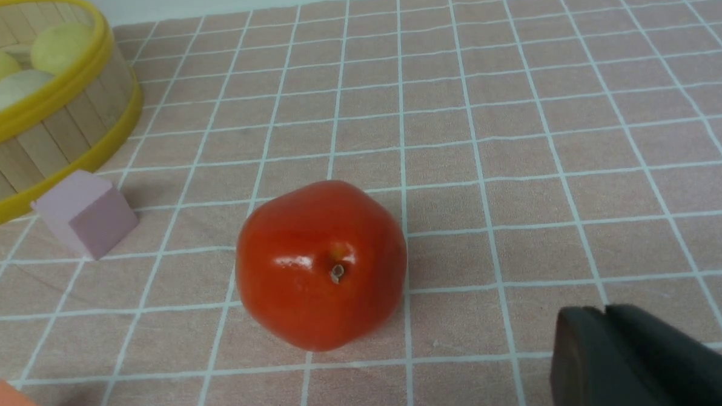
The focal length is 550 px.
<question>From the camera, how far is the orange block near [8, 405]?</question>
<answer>23.4cm</answer>
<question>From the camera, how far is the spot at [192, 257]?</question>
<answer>33.3cm</answer>
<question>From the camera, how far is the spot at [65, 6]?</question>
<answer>46.1cm</answer>
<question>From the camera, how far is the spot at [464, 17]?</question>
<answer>49.9cm</answer>
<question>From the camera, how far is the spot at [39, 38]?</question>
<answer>44.7cm</answer>
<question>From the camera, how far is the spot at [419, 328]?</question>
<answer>27.6cm</answer>
